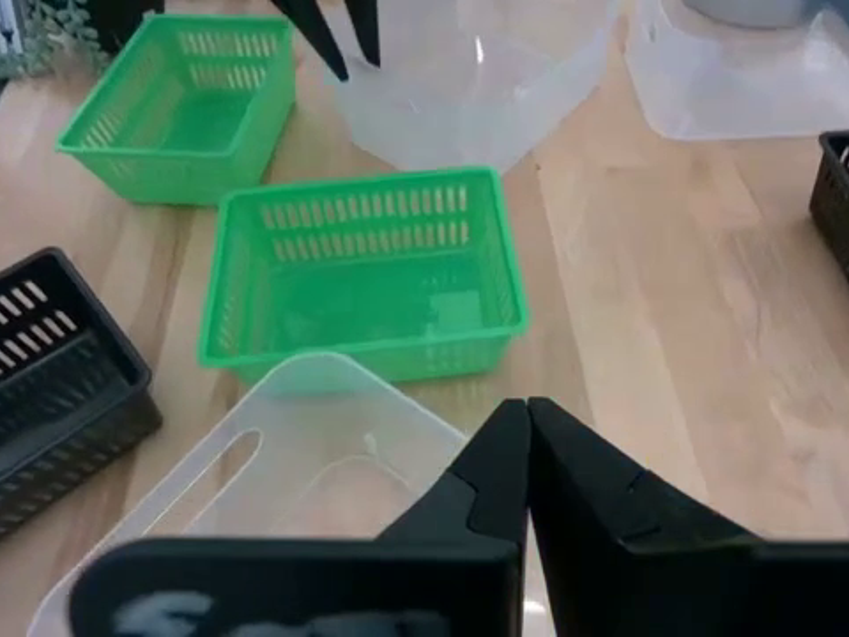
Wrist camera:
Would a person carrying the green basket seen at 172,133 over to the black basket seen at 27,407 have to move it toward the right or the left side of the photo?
left
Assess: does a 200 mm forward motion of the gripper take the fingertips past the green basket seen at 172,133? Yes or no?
no
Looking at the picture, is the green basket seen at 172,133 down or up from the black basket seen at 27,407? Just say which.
up
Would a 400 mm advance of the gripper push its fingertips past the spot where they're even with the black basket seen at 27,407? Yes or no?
yes
